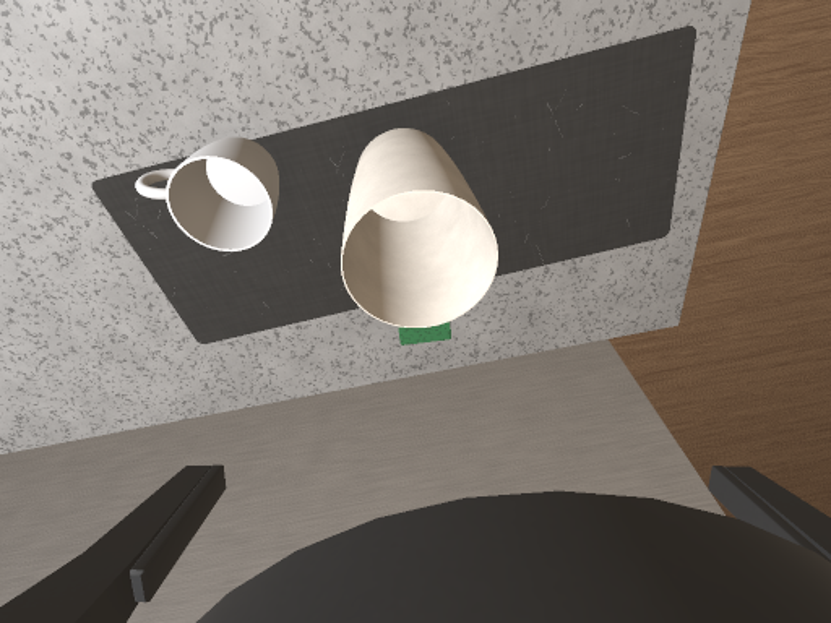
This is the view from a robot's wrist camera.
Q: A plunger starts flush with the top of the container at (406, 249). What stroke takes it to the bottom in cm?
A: About 18.1cm
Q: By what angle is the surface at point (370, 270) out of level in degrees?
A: About 89 deg
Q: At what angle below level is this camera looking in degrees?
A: About 53 deg
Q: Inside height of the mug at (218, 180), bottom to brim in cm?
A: About 8.3cm
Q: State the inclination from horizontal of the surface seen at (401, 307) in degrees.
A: About 90 deg
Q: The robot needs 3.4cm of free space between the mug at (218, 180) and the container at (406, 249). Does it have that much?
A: Yes
